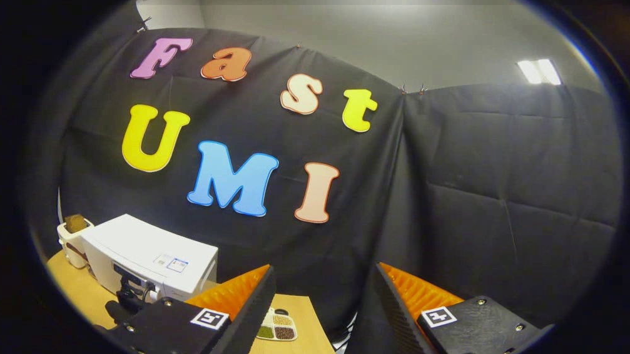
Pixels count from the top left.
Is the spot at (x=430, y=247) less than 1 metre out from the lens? Yep.
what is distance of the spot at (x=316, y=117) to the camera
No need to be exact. Approximately 0.83 metres.
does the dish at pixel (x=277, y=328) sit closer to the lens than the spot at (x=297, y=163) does Yep.
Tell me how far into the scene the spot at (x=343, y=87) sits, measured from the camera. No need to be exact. Approximately 0.89 metres.
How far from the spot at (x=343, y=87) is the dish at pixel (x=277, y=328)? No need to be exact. Approximately 1.17 metres.
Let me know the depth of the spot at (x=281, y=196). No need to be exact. Approximately 0.75 metres.
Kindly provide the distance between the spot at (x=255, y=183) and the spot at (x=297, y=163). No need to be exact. Approximately 0.19 metres.
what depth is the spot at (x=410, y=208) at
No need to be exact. Approximately 0.81 metres.
